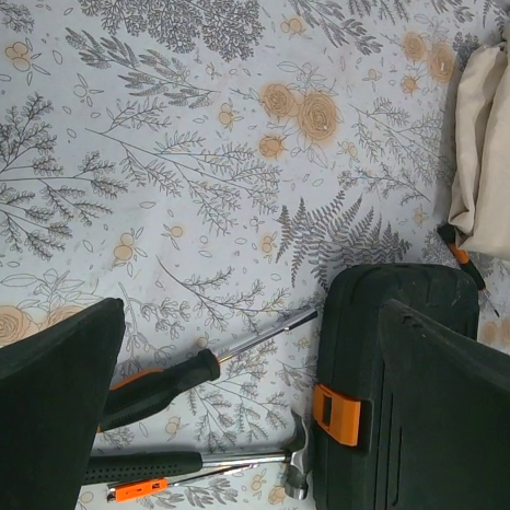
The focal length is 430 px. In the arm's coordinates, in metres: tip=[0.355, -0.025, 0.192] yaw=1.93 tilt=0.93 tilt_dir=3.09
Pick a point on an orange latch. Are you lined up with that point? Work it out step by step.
Orange latch: pixel (336, 412)
Where the gripper would land, going straight down: (134, 267)
Offset right in the picture ≈ 0.152 m
Offset up in the picture ≈ -0.120 m
Picture right, in the arm's axes = (cos(yaw), sin(yaw)) = (cos(1.93), sin(1.93)) = (-0.352, 0.936)
Picture up, in the arm's axes = (-sin(yaw), cos(yaw)) = (-0.936, -0.352)
Move = offset right × picture right + offset up × picture up = 0.152 × (-0.352, 0.936) + (-0.120) × (-0.936, -0.352) = (0.059, 0.185) m
Target = tip + move = (0.355, -0.025) + (0.059, 0.185) = (0.414, 0.160) m
Distance to move = √(0.059² + 0.185²) = 0.194 m
Lined up (within 0.02 m)? 0.194 ≥ 0.02, so no
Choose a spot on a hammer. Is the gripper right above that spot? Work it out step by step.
Hammer: pixel (137, 474)
Where the gripper would land, going straight down: (134, 267)
Offset right in the picture ≈ -0.003 m
Offset up in the picture ≈ -0.147 m
Picture right, in the arm's axes = (cos(yaw), sin(yaw)) = (cos(1.93), sin(1.93)) = (-0.352, 0.936)
Picture up, in the arm's axes = (-sin(yaw), cos(yaw)) = (-0.936, -0.352)
Move = offset right × picture right + offset up × picture up = -0.003 × (-0.352, 0.936) + (-0.147) × (-0.936, -0.352) = (0.139, 0.049) m
Target = tip + move = (0.355, -0.025) + (0.139, 0.049) = (0.494, 0.024) m
Distance to move = √(0.139² + 0.049²) = 0.147 m
Lined up (within 0.02 m)? 0.147 ≥ 0.02, so no
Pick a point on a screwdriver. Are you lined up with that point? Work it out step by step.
Screwdriver: pixel (141, 395)
Where the gripper would land, going straight down: (134, 267)
Offset right in the picture ≈ -0.002 m
Offset up in the picture ≈ -0.085 m
Picture right, in the arm's axes = (cos(yaw), sin(yaw)) = (cos(1.93), sin(1.93)) = (-0.352, 0.936)
Picture up, in the arm's axes = (-sin(yaw), cos(yaw)) = (-0.936, -0.352)
Move = offset right × picture right + offset up × picture up = -0.002 × (-0.352, 0.936) + (-0.085) × (-0.936, -0.352) = (0.080, 0.028) m
Target = tip + move = (0.355, -0.025) + (0.080, 0.028) = (0.435, 0.003) m
Distance to move = √(0.080² + 0.028²) = 0.085 m
Lined up (within 0.02 m)? 0.085 ≥ 0.02, so no
